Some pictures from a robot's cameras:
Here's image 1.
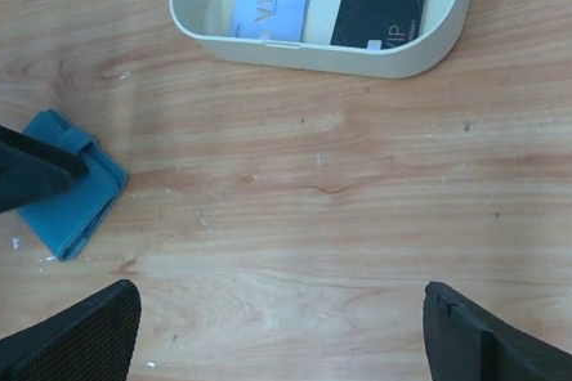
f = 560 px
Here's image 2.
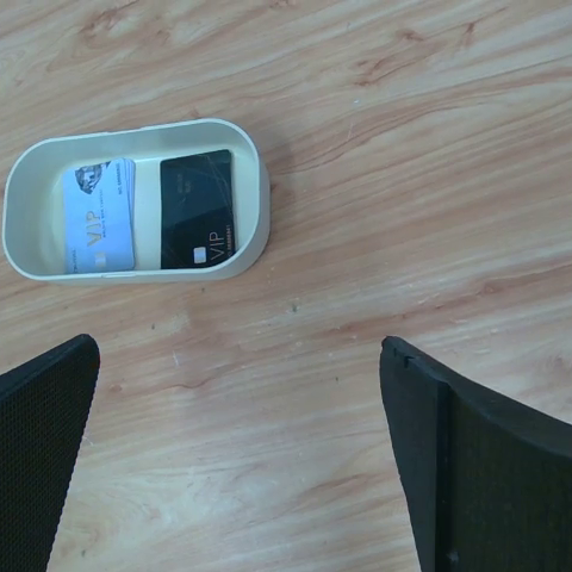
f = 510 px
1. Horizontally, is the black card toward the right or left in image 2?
Left
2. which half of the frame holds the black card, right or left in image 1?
Right
